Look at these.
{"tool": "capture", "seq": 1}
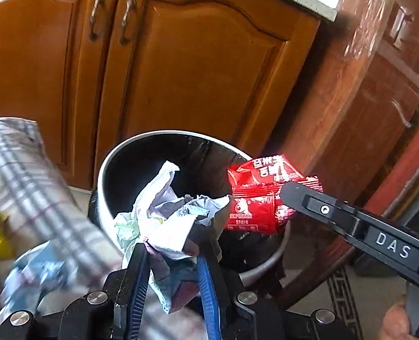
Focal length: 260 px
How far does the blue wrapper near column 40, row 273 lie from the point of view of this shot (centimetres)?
12.5 cm
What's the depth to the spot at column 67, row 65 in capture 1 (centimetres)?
52.8 cm
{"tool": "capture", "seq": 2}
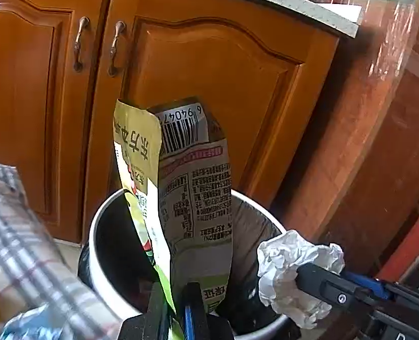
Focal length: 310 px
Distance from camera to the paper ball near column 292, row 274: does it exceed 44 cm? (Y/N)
N
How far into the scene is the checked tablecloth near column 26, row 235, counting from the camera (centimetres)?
23.8 cm
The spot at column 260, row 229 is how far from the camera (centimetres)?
34.8 cm
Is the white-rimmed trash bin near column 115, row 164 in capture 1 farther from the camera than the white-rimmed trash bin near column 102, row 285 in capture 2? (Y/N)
Y
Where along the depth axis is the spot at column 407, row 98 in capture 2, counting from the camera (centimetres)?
48.5 cm
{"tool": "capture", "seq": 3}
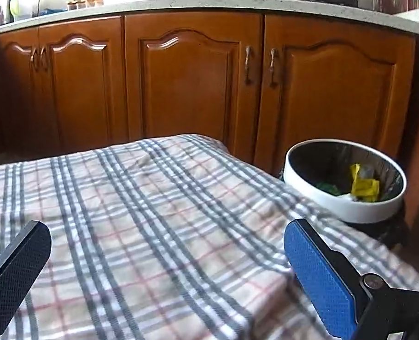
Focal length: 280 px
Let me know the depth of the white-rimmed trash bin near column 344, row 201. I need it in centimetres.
32.3 cm
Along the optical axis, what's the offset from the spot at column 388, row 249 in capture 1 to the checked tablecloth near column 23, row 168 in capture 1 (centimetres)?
11.8 cm
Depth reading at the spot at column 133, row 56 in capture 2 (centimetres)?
56.4 cm
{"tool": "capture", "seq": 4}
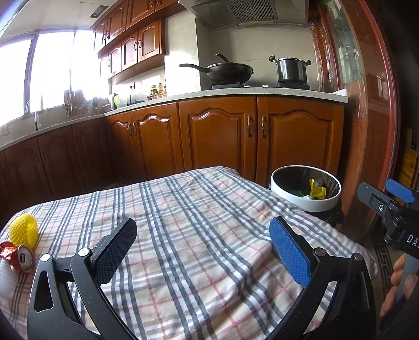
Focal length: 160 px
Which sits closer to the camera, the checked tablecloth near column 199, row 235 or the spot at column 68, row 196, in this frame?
The checked tablecloth near column 199, row 235
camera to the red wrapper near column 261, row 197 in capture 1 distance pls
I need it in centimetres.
20.4 cm
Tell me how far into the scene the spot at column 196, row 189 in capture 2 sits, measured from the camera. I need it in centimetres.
9.9 cm
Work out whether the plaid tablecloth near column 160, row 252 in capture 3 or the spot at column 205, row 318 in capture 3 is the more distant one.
The plaid tablecloth near column 160, row 252 in capture 3
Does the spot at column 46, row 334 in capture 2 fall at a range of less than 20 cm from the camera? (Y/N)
Y
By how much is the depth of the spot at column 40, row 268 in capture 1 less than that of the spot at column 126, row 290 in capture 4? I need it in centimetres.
2.6 cm
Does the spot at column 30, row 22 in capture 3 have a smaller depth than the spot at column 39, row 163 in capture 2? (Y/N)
N
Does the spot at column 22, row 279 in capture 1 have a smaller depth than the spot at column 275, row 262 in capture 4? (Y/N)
Y
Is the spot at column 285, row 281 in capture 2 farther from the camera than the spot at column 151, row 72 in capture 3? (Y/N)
N
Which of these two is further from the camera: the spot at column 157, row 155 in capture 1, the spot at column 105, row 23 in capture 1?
The spot at column 105, row 23 in capture 1
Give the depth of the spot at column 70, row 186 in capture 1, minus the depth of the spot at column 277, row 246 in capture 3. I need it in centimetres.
47.8 cm
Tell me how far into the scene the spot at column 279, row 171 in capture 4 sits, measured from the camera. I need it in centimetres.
43.4 cm
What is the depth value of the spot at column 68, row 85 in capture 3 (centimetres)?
99.5 cm
